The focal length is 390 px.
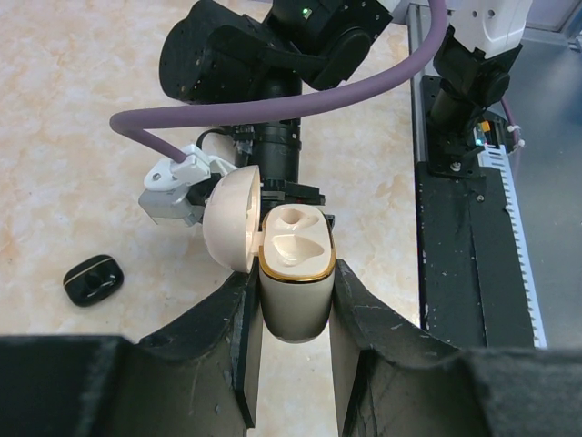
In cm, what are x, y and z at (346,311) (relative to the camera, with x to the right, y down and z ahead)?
(1.3, 2.2, 9.4)

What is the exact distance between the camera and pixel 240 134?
326 millimetres

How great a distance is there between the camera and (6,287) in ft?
1.307

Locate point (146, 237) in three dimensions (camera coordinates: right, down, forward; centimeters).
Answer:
(-16.1, 2.1, 44.1)

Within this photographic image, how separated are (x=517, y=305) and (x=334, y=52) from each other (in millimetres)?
338

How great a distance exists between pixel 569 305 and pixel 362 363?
483 mm

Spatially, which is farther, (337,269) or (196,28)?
(196,28)

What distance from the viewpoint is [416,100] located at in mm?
598

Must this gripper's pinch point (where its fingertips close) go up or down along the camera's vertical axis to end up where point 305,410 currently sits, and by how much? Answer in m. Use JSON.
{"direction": "down", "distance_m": 0.158}

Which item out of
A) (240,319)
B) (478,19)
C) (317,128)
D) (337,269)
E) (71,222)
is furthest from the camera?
(317,128)

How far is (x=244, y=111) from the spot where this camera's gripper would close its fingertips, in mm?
74

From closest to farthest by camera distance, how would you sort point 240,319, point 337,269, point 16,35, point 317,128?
point 240,319
point 337,269
point 317,128
point 16,35

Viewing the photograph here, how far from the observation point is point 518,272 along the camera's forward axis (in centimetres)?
44.9

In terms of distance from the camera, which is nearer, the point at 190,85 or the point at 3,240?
the point at 190,85

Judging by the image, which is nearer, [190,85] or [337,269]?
[337,269]

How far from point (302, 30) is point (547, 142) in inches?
18.32

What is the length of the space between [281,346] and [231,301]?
12.19 inches

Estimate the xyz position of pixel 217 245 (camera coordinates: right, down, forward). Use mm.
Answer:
(-20, 7, 108)

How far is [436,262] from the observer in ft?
1.480

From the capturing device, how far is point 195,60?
0.260m

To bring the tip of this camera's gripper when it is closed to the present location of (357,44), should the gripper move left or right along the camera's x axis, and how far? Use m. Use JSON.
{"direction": "right", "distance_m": 0.048}

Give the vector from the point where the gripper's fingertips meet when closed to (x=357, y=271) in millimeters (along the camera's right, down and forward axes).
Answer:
(73, 40, 291)

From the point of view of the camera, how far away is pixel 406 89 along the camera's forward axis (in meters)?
0.612

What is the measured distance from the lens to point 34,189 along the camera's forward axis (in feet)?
1.515

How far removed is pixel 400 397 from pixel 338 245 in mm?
409

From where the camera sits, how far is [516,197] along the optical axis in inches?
20.09

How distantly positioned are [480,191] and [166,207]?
411 millimetres
